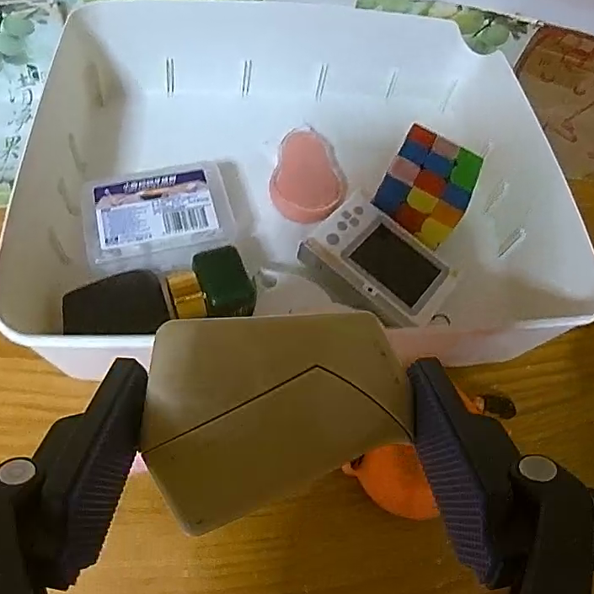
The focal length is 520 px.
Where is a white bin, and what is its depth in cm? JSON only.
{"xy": [151, 84], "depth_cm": 37.6}
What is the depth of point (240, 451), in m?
0.094
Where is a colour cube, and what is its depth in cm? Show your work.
Position in the image: (427, 187)
Opposite edges: (389, 165), (466, 208)
Span in pixels = √((466 − 389)² + (208 − 165)²) = 88 px
True span ≈ 5.3 cm
Depth = focal length × true span ÷ span in pixels = 520 × 5.3 ÷ 88 = 31.3 cm
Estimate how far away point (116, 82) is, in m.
0.369
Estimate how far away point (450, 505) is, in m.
0.077
